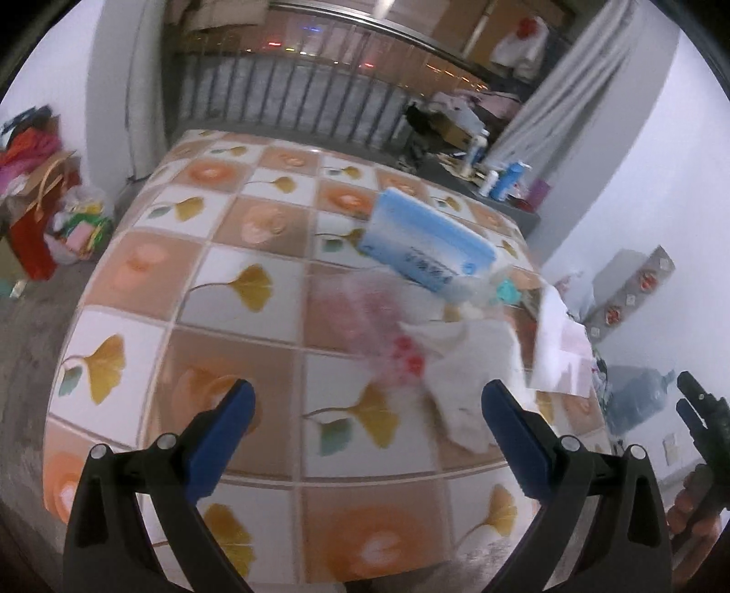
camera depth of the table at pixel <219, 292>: 0.206 meters
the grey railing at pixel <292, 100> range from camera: 1.647 meters
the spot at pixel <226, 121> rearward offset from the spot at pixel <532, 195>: 0.590 meters
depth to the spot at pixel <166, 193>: 0.256 meters
